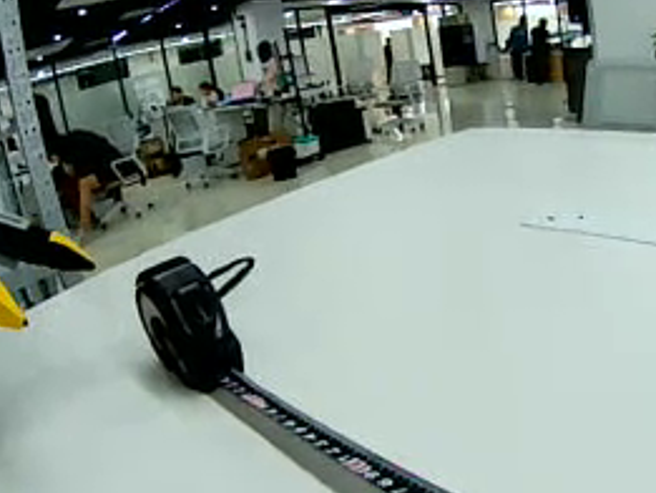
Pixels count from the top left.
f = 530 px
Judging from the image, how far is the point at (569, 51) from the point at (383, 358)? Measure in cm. 548.3 centimetres.
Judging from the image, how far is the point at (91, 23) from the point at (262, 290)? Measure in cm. 589.2 centimetres.
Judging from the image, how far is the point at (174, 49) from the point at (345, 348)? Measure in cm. 588.0 centimetres.
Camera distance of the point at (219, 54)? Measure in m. 5.608 metres.
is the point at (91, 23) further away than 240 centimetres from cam Yes.
